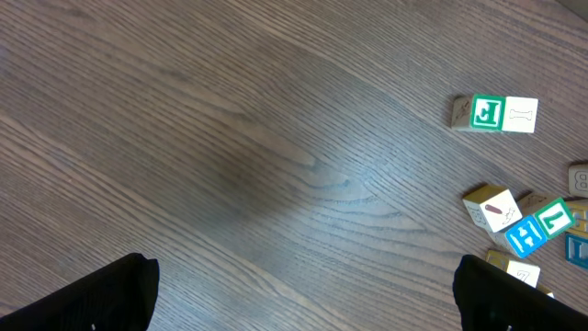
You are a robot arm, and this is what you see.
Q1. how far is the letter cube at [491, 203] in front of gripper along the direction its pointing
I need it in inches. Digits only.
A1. 6.2

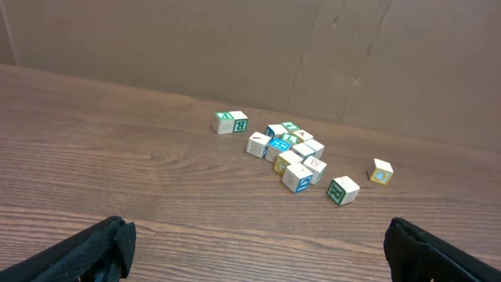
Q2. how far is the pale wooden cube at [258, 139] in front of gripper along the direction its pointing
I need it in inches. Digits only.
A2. 12.3

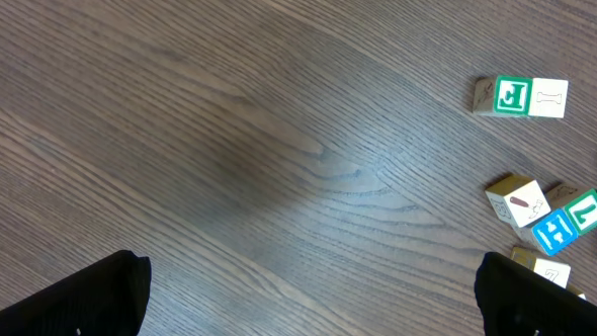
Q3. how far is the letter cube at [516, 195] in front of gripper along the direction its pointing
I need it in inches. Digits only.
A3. 6.2

